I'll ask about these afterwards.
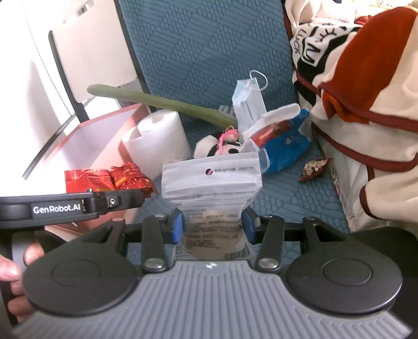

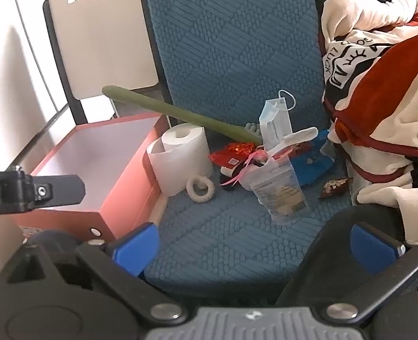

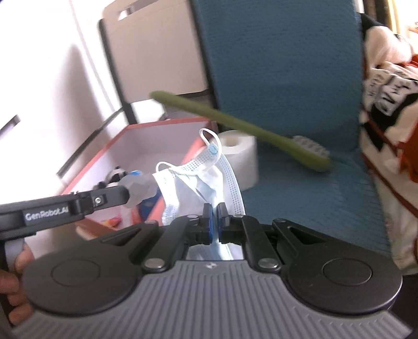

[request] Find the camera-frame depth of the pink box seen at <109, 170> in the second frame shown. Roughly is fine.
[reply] It's 804 millimeters away.
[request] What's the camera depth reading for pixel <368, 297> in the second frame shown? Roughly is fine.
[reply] Estimated at 57 millimeters.
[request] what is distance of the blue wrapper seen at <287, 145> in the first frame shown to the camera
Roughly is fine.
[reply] Around 340 millimeters.
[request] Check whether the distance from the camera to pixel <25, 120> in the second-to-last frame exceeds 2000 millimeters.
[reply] No.
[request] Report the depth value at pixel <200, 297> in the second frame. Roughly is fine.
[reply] About 496 millimeters from the camera.
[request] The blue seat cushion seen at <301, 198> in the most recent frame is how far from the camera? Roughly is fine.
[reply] It's roughly 374 millimeters from the lens.
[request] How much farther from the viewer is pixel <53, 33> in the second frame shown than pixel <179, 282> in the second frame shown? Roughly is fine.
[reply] Pixel <53, 33> in the second frame shown sits 225 millimeters further back.
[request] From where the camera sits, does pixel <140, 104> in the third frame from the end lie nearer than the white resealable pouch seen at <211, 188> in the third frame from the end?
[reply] No.
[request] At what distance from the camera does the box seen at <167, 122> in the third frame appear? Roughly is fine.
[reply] The box seen at <167, 122> in the third frame sits about 540 millimeters away.
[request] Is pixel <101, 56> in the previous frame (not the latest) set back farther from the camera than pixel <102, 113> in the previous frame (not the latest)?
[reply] No.
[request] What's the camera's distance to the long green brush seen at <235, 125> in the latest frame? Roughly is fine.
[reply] I'd say 414 millimeters.
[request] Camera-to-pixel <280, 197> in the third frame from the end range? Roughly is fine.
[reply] Roughly 308 millimeters.
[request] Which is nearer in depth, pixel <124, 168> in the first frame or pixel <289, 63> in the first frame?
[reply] Should be pixel <124, 168> in the first frame.
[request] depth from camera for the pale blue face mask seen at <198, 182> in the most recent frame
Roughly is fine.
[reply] I'd estimate 169 millimeters.
